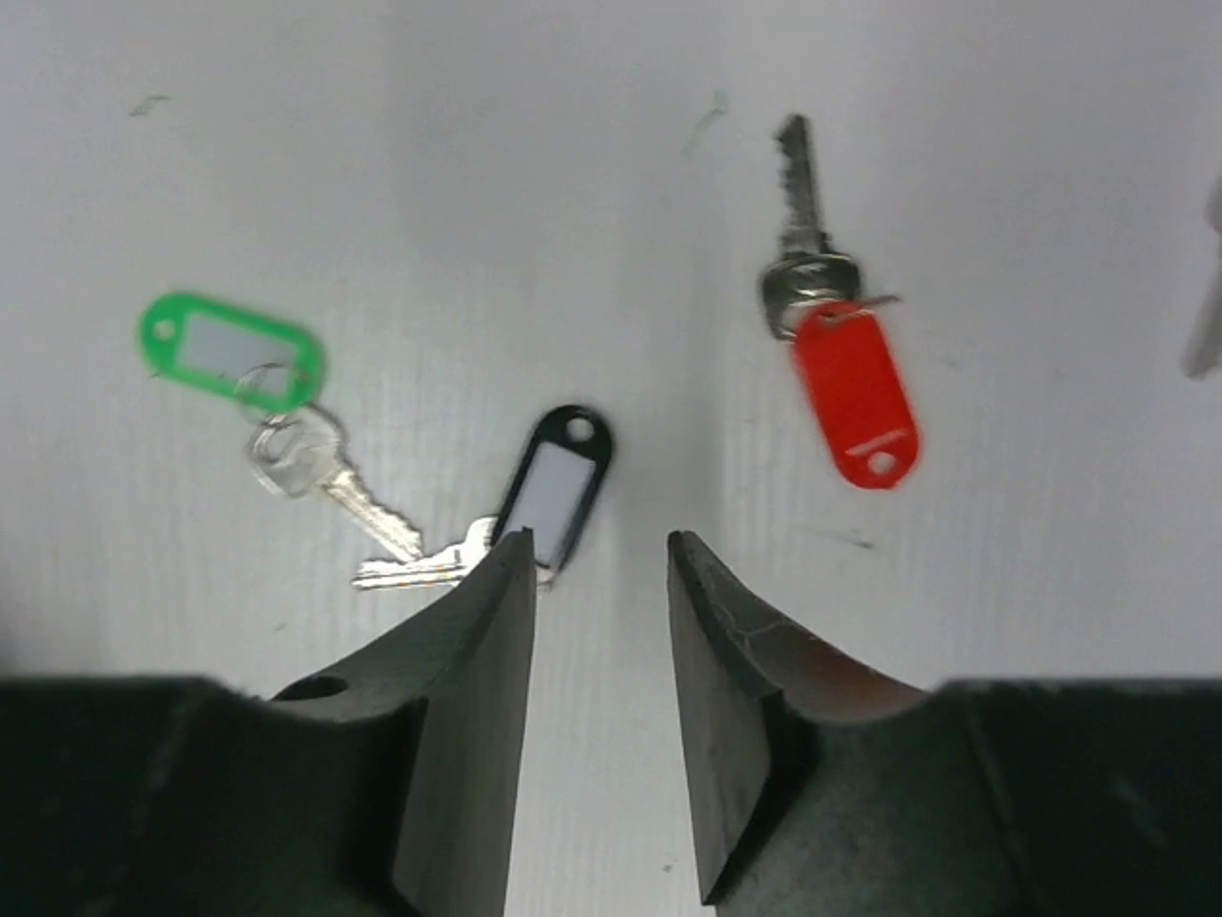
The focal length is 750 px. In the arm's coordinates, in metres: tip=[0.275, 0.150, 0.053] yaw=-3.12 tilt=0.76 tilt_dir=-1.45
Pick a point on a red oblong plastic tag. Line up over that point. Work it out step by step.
Red oblong plastic tag: at (842, 354)
Where the gripper would land: (617, 504)
Error right in the picture ≈ 0.055 m
Error up in the picture ≈ 0.038 m
Picture right, in the arm's axes = (cos(yaw), sin(yaw)) = (cos(-3.12), sin(-3.12)) = (-1.000, -0.022)
Picture up, in the arm's axes = (-sin(yaw), cos(yaw)) = (0.022, -1.000)
Move = error right × picture right + error up × picture up = 0.055 × (-1.000, -0.022) + 0.038 × (0.022, -1.000) = (-0.054, -0.039) m
New position = tip + move = (0.275, 0.150) + (-0.054, -0.039) = (0.221, 0.111) m
Length of the move = √((-0.054)² + (-0.039)²) = 0.067 m
Lined up to begin with (within 0.02 m)? 0.067 ≥ 0.02, so no
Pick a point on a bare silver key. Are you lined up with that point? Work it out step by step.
Bare silver key: at (294, 449)
Where the gripper would land: (617, 504)
Error right in the picture ≈ -0.085 m
Error up in the picture ≈ 0.013 m
Picture right, in the arm's axes = (cos(yaw), sin(yaw)) = (cos(-3.12), sin(-3.12)) = (-1.000, -0.022)
Picture up, in the arm's axes = (-sin(yaw), cos(yaw)) = (0.022, -1.000)
Move = error right × picture right + error up × picture up = -0.085 × (-1.000, -0.022) + 0.013 × (0.022, -1.000) = (0.085, -0.011) m
New position = tip + move = (0.275, 0.150) + (0.085, -0.011) = (0.360, 0.139) m
Length of the move = √(0.085² + (-0.011)²) = 0.086 m
Lined up (within 0.02 m)? 0.086 ≥ 0.02, so no
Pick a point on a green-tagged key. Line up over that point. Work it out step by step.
Green-tagged key: at (201, 342)
Where the gripper would land: (617, 504)
Error right in the picture ≈ -0.107 m
Error up in the picture ≈ 0.040 m
Picture right, in the arm's axes = (cos(yaw), sin(yaw)) = (cos(-3.12), sin(-3.12)) = (-1.000, -0.022)
Picture up, in the arm's axes = (-sin(yaw), cos(yaw)) = (0.022, -1.000)
Move = error right × picture right + error up × picture up = -0.107 × (-1.000, -0.022) + 0.040 × (0.022, -1.000) = (0.108, -0.038) m
New position = tip + move = (0.275, 0.150) + (0.108, -0.038) = (0.383, 0.112) m
Length of the move = √(0.108² + (-0.038)²) = 0.114 m
Lined up to begin with (within 0.02 m)? 0.114 ≥ 0.02, so no
